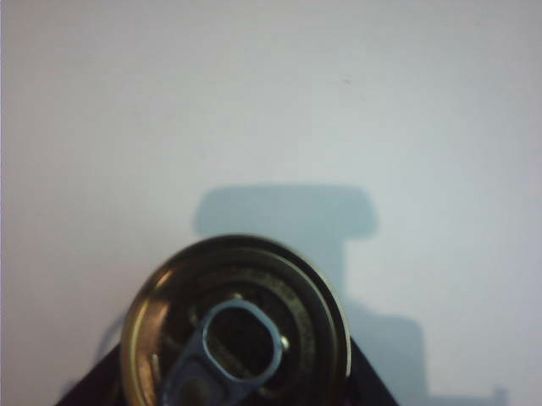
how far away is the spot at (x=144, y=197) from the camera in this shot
19.3 cm
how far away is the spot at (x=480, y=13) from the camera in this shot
20.3 cm
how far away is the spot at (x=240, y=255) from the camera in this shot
9.3 cm
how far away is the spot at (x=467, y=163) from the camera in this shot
18.0 cm
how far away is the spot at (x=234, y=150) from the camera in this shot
19.5 cm
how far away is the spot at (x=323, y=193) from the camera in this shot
18.4 cm
